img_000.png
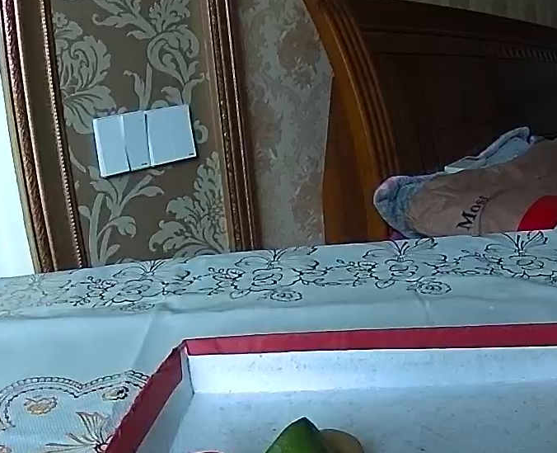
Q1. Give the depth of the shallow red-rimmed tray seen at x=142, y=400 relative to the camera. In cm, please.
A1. 29.1

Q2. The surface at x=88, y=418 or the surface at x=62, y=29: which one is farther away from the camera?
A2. surface at x=62, y=29

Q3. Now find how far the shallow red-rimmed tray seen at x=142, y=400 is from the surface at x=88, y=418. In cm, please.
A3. 7.1

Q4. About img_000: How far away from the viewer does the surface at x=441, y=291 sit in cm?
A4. 48.9

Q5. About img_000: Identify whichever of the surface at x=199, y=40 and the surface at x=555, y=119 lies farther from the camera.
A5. surface at x=555, y=119

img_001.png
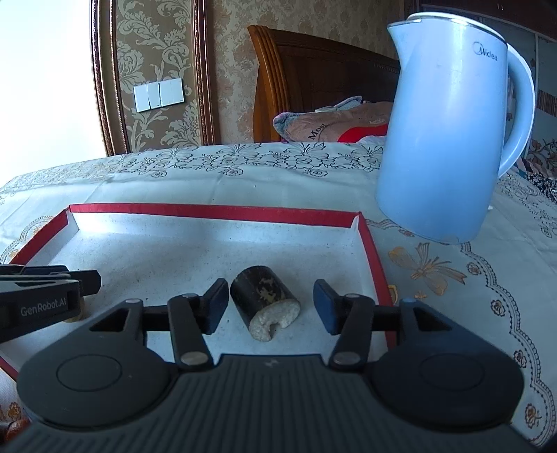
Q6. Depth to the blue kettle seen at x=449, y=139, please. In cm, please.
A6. 19.3

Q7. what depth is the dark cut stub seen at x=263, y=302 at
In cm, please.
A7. 14.1

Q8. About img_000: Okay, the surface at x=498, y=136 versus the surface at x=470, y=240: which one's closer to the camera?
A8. surface at x=470, y=240

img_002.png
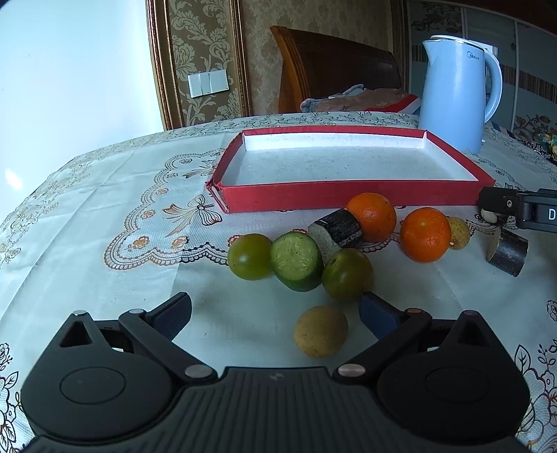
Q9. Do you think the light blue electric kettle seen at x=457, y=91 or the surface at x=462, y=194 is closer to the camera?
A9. surface at x=462, y=194

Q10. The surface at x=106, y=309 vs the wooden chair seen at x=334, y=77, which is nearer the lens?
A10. surface at x=106, y=309

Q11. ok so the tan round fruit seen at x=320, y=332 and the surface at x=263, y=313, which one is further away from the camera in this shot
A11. surface at x=263, y=313

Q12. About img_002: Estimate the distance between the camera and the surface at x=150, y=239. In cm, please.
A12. 23.6

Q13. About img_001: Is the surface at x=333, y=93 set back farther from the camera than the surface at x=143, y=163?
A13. yes

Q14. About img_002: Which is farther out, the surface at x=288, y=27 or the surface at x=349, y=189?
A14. surface at x=288, y=27

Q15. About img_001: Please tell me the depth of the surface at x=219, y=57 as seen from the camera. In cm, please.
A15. 87.5

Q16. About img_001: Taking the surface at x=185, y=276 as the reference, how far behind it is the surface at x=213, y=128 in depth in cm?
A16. 75.2

